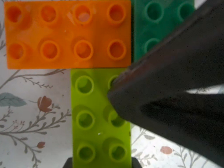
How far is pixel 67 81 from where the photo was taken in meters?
0.107

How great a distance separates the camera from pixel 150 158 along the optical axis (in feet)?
0.386

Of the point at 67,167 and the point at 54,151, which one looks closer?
the point at 67,167

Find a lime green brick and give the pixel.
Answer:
[99, 124]

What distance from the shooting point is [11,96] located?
0.348 feet

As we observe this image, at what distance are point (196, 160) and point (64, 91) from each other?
0.374 ft

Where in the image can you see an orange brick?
[68,33]

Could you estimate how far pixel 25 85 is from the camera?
0.106 metres

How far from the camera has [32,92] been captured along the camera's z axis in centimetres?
10.7

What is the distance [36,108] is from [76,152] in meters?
0.054

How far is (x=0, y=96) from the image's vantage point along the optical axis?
10.6 centimetres

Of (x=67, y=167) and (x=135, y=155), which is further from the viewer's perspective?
(x=135, y=155)

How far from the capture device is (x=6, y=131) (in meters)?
0.108

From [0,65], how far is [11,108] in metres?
0.031

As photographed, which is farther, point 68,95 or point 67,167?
point 68,95

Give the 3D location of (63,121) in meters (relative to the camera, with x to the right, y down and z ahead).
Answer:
(-0.037, 0.026, 0.110)

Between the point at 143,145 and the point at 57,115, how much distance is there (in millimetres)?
69

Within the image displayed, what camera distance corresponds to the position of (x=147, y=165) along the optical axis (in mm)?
118

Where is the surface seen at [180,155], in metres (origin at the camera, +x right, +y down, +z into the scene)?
(0.053, 0.052, 0.119)
